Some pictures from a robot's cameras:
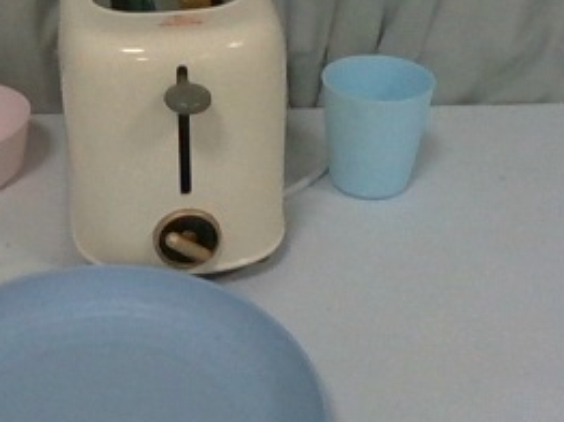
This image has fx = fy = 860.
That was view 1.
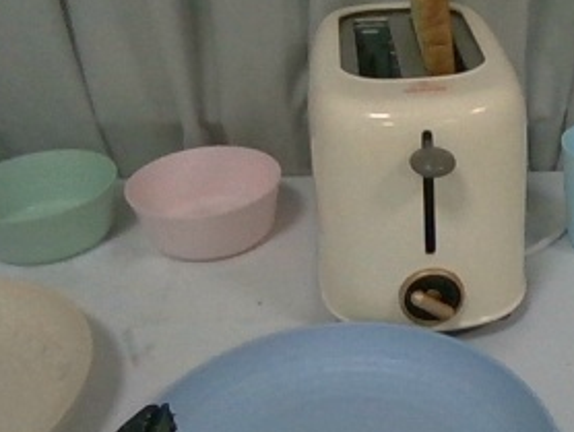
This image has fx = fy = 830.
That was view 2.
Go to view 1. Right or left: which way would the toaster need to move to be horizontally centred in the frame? right
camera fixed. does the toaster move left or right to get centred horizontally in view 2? left
